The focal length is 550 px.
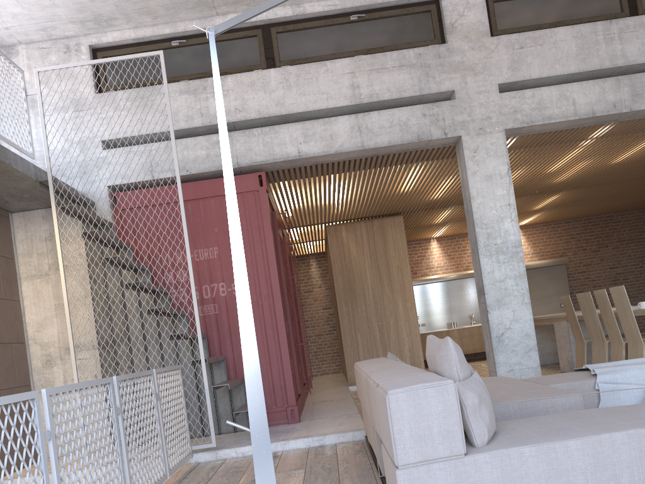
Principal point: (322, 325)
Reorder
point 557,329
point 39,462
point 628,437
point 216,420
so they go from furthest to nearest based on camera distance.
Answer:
1. point 557,329
2. point 216,420
3. point 39,462
4. point 628,437

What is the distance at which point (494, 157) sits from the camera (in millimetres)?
6638

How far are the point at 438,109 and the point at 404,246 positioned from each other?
159 inches

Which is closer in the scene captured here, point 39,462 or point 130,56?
point 39,462

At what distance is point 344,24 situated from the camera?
680 centimetres

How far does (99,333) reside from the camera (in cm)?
663

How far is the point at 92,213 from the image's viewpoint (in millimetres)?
6078

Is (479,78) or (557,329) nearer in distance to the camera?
(479,78)

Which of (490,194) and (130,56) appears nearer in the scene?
(130,56)

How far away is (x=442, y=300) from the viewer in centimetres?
1406

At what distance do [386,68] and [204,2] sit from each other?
2256 millimetres

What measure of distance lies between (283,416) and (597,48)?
5.84 m

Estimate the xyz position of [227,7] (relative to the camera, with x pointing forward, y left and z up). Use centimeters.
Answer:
(658, 113, 378)

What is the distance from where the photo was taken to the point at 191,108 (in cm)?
669

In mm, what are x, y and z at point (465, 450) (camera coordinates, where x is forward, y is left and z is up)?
(2560, -661, -582)

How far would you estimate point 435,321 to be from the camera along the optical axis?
1405 centimetres

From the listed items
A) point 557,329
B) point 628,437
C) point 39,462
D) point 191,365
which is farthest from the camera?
point 557,329

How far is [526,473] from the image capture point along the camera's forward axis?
2.55 metres

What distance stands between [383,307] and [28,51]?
6772 millimetres

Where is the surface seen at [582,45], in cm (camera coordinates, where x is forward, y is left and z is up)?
(666, -313, 338)

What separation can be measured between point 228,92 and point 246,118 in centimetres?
38

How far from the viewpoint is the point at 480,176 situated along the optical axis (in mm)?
6635

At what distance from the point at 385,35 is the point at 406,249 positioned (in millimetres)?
4380
